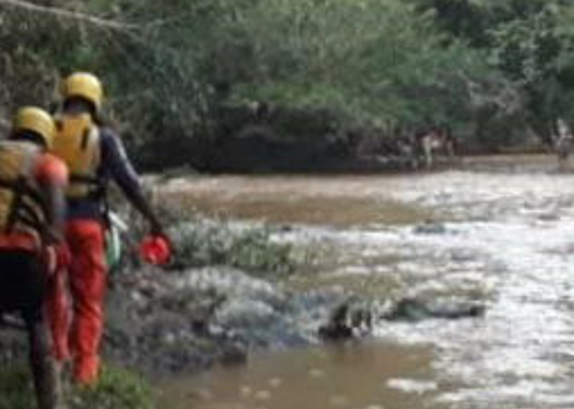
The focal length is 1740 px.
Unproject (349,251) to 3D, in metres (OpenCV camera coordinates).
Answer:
(0.75, 0.58, 21.25)

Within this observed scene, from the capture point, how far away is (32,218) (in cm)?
828

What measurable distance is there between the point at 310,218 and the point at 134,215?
466 inches

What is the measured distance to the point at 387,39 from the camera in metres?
38.0

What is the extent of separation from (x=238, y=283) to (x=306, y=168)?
2407 cm

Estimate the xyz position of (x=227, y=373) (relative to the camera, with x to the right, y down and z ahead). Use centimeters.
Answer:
(-42, 118, 1212)

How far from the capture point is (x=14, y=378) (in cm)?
945

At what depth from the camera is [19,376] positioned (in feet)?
31.1

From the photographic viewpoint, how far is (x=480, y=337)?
1392cm

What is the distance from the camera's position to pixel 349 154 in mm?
39030

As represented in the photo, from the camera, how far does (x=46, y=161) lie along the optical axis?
830 cm

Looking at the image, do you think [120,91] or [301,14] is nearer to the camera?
[120,91]

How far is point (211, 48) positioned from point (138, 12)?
16.1 meters

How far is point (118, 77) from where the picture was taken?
1437 centimetres

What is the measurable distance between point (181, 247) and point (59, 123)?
706cm

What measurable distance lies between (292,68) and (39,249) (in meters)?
28.3

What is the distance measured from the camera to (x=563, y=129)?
3945 centimetres

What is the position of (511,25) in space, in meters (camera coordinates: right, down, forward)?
(5.49, -4.36, 43.51)

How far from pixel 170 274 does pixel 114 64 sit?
219cm
